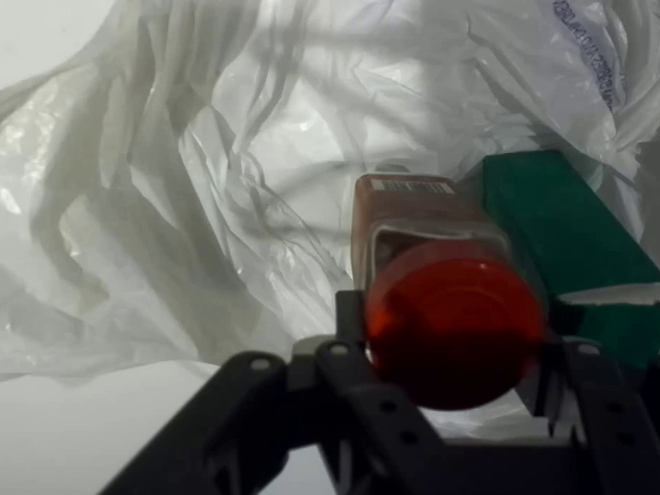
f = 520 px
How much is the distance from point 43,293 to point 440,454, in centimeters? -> 15.9 cm
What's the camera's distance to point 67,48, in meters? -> 0.242 m
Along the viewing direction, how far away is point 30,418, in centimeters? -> 37.5 cm
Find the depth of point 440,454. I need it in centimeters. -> 8.3 cm
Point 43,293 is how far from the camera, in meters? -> 0.187 m
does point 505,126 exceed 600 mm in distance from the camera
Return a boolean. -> false
